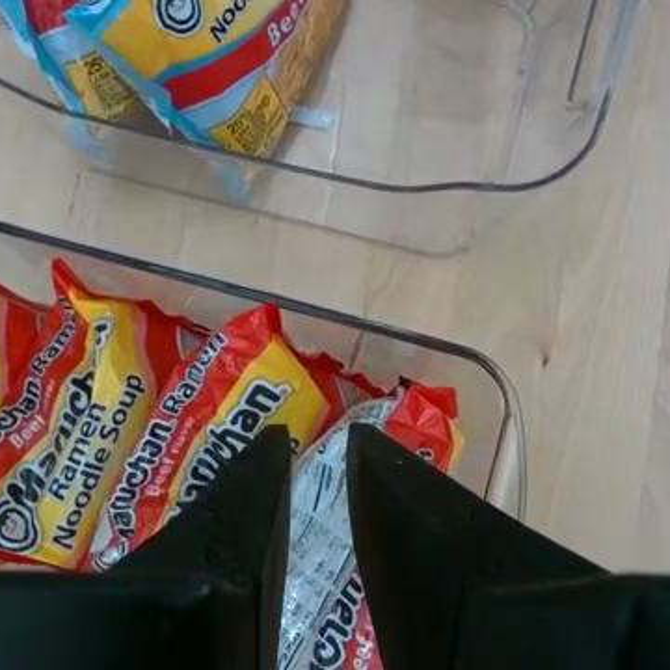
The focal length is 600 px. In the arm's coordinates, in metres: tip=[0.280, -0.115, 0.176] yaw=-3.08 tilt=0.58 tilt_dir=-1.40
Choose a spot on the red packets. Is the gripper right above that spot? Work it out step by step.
Red packets: pixel (69, 438)
Where the gripper would land: (310, 461)
Gap right in the image ≈ -0.090 m
Gap up in the image ≈ 0.010 m
Image right, in the arm's axes = (cos(yaw), sin(yaw)) = (cos(-3.08), sin(-3.08)) = (-0.998, -0.062)
Image up, in the arm's axes = (-sin(yaw), cos(yaw)) = (0.062, -0.998)
Move = gap right × image right + gap up × image up = -0.090 × (-0.998, -0.062) + 0.010 × (0.062, -0.998) = (0.090, -0.004) m
New position = tip + move = (0.280, -0.115) + (0.090, -0.004) = (0.370, -0.119) m
Length of the move = √(0.090² + (-0.004)²) = 0.090 m
Lined up (within 0.02 m)? 0.090 ≥ 0.02, so no
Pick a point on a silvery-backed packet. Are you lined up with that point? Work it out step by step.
Silvery-backed packet: pixel (313, 540)
Where the gripper would land: (310, 461)
Gap right in the image ≈ 0.000 m
Gap up in the image ≈ -0.025 m
Image right, in the arm's axes = (cos(yaw), sin(yaw)) = (cos(-3.08), sin(-3.08)) = (-0.998, -0.062)
Image up, in the arm's axes = (-sin(yaw), cos(yaw)) = (0.062, -0.998)
Move = gap right × image right + gap up × image up = 0.000 × (-0.998, -0.062) + (-0.025) × (0.062, -0.998) = (-0.002, 0.025) m
New position = tip + move = (0.280, -0.115) + (-0.002, 0.025) = (0.278, -0.090) m
Length of the move = √((-0.002)² + 0.025²) = 0.025 m
Lined up (within 0.02 m)? 0.025 ≥ 0.02, so no
